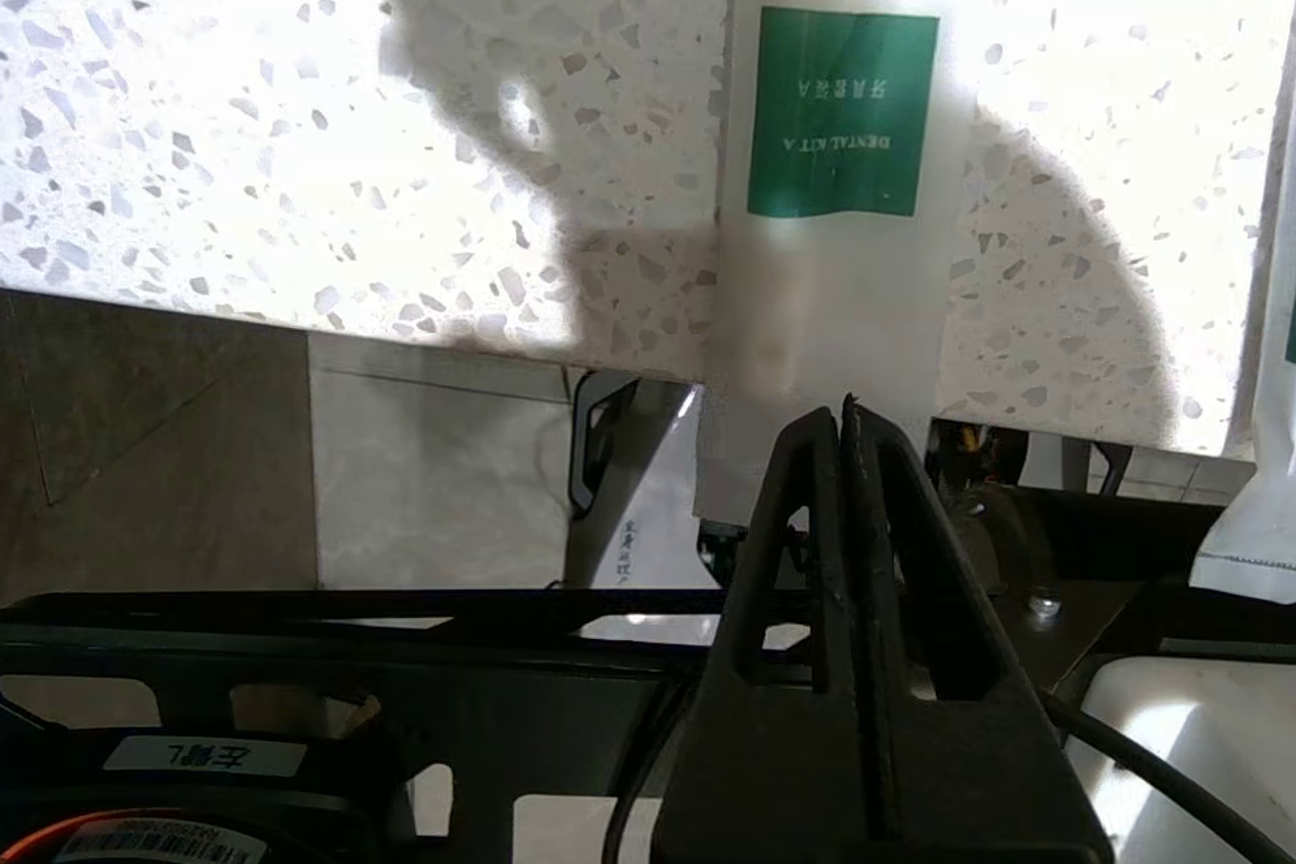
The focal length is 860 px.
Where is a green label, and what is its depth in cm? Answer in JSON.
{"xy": [841, 60], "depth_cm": 12.5}
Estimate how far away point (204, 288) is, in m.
0.137
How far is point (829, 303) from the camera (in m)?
0.142
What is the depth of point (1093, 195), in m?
0.144
